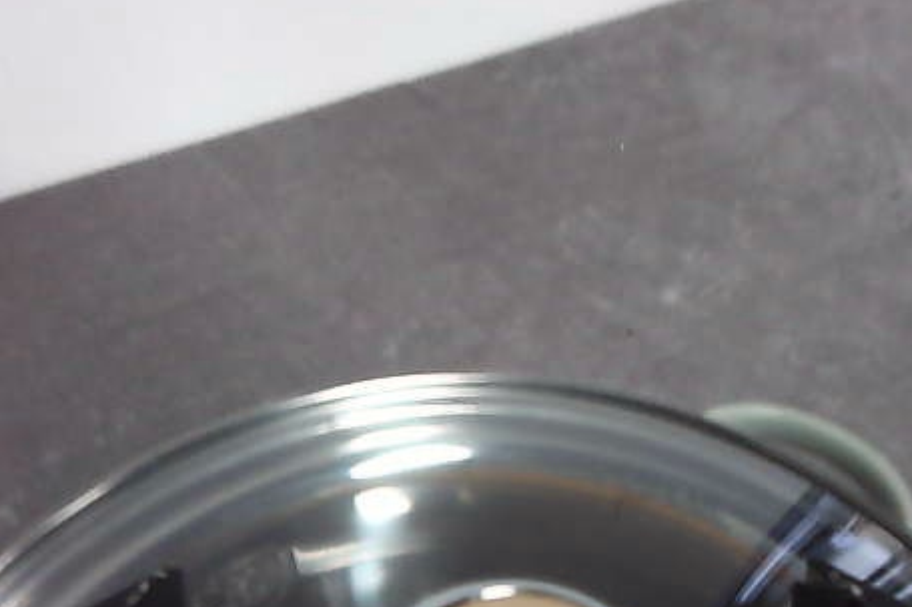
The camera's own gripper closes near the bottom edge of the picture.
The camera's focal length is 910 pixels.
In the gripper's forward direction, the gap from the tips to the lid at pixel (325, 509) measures 94 millimeters.
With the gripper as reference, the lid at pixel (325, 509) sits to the left.
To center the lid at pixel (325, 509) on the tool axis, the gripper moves 43 millimeters left and 34 millimeters down.
